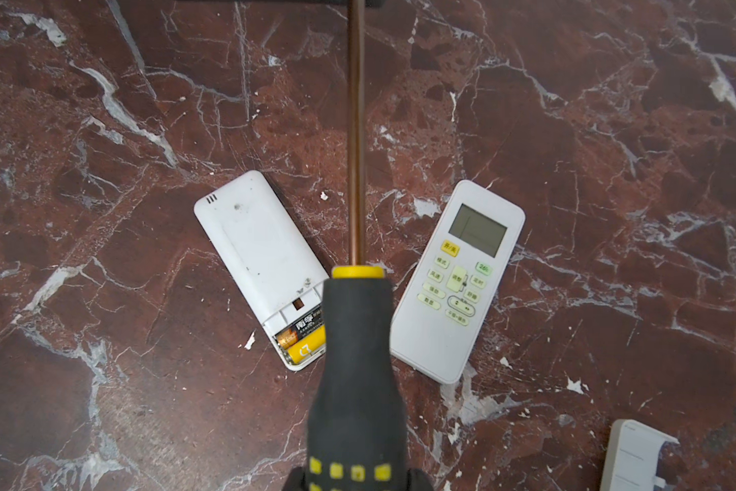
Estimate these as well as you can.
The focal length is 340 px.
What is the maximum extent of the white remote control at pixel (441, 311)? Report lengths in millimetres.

131 mm.

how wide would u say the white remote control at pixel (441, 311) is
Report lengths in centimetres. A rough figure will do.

5 cm.

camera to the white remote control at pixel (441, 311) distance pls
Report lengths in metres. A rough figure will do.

0.23 m.

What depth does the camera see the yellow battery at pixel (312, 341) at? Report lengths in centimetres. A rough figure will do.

22 cm.

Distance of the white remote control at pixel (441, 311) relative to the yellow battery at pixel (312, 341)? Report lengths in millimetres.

87 mm.

